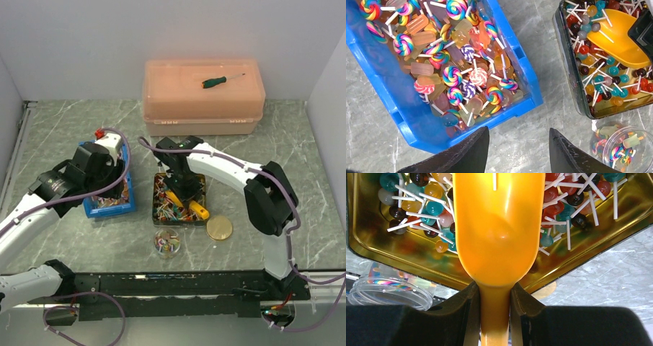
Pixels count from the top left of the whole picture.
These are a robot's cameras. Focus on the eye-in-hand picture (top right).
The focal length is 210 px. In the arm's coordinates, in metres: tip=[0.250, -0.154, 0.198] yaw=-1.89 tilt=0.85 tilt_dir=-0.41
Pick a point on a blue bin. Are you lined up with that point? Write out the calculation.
Blue bin: pixel (384, 101)
Going straight down, the gripper lands at: (512, 116)
Gap right in the picture: about -0.132 m
Gap up in the picture: about 0.020 m
Picture right, in the arm's axes = (cos(yaw), sin(yaw)) = (cos(-1.89), sin(-1.89)) = (-0.314, -0.949)
Picture up, in the arm's axes = (-sin(yaw), cos(yaw)) = (0.949, -0.314)
Move = gap right * picture right + gap up * picture up = -0.132 * (-0.314, -0.949) + 0.020 * (0.949, -0.314) = (0.060, 0.119) m
Goal = tip + move = (0.250, -0.154) + (0.060, 0.119) = (0.310, -0.035) m
Length of the move = sqrt(0.060^2 + 0.119^2) = 0.133 m
Lined up (within 0.02 m)? 0.133 >= 0.02, so no
